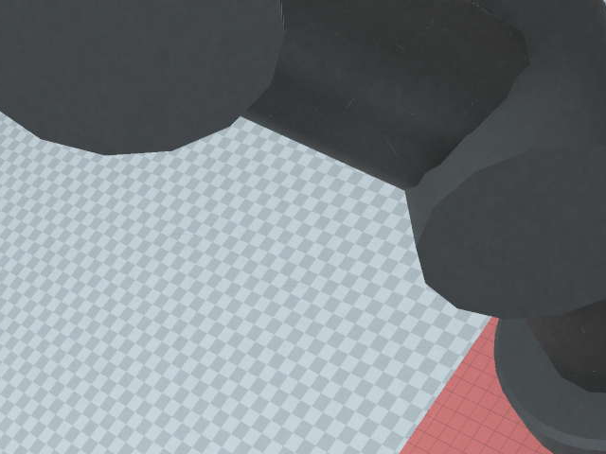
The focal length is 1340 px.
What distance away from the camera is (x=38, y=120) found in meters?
0.463

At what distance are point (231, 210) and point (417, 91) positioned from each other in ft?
5.672

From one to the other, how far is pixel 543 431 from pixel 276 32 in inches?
12.18

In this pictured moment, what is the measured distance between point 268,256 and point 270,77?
5.466 ft

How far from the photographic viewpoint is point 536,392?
68.2 centimetres

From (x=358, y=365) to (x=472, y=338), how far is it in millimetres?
172

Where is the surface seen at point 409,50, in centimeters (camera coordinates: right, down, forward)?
(3.9, -6.5, 49.4)

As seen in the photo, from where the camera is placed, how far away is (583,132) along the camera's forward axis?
19.77 inches

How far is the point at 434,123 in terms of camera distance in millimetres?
509

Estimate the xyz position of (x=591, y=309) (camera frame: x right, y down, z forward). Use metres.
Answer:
(0.130, 0.037, 0.604)

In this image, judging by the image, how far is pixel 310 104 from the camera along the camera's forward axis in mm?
492

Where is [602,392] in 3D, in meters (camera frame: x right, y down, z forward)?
(0.148, 0.082, 0.664)

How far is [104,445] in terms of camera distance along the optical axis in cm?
204.8

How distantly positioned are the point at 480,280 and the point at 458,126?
2.92 inches

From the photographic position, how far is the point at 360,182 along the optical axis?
2.124 m

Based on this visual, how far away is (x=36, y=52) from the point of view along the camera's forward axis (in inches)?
17.35

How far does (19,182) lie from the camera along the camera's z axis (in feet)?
8.310
